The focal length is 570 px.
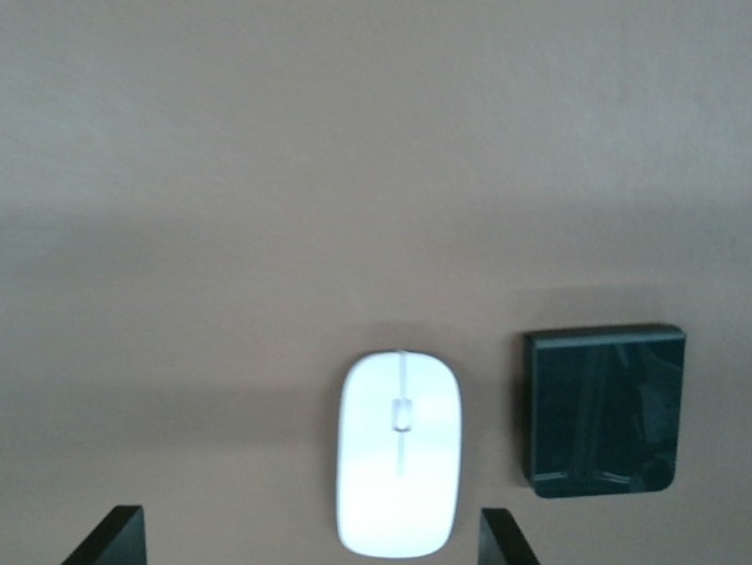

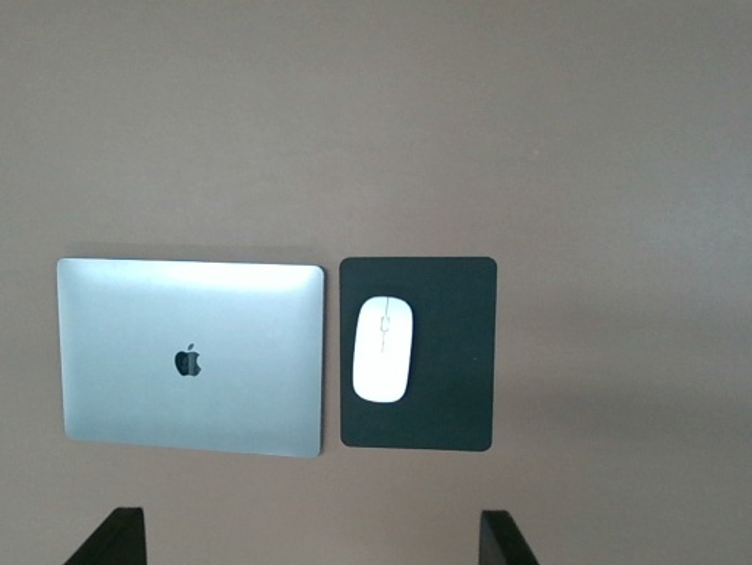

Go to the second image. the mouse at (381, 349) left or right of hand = right
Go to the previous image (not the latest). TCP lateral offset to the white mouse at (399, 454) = right: 3.4 cm
